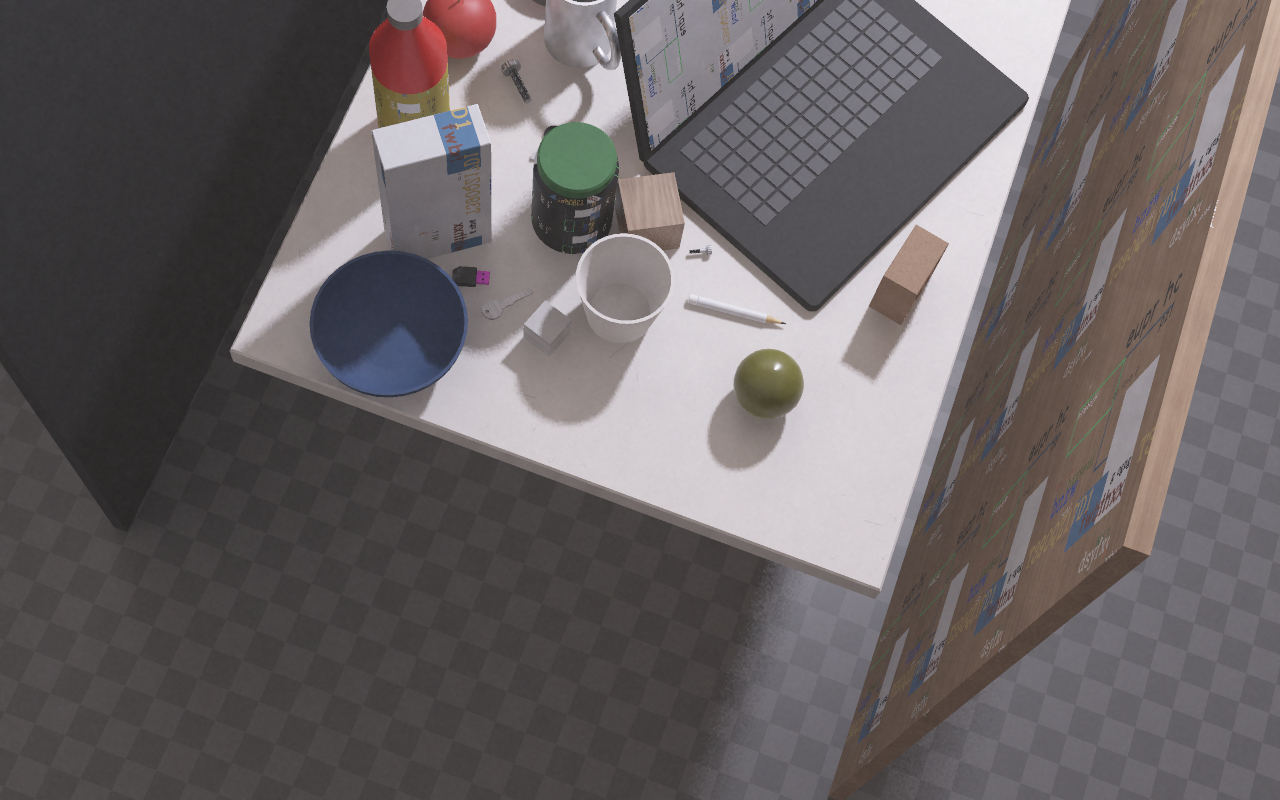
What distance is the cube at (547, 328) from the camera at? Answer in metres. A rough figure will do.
1.6
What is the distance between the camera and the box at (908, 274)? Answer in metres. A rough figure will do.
1.6
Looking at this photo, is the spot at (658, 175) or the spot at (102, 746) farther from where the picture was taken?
spot at (102, 746)
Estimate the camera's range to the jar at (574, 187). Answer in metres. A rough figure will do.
1.6
